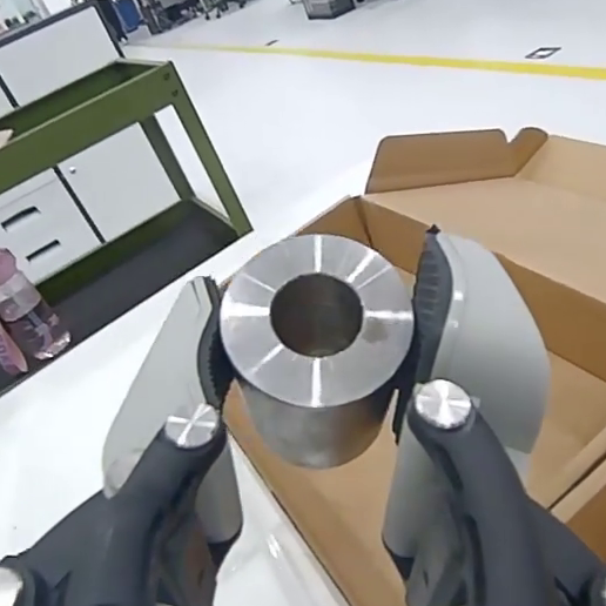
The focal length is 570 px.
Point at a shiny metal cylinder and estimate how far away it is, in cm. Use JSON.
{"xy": [304, 401], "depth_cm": 10.1}
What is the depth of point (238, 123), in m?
3.174
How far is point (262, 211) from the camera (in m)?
2.110
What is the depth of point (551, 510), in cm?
24.4
